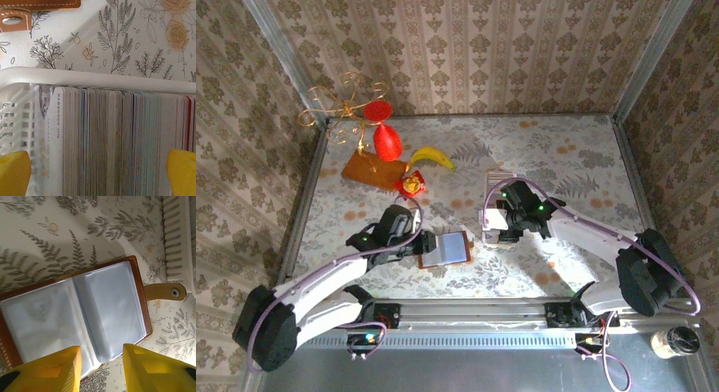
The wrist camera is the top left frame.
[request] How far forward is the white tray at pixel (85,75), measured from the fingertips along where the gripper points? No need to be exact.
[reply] The white tray at pixel (85,75) is 4 cm ahead.
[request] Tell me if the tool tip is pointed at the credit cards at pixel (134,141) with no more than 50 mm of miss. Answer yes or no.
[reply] yes
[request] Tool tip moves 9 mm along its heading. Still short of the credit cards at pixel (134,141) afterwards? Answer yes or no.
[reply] yes
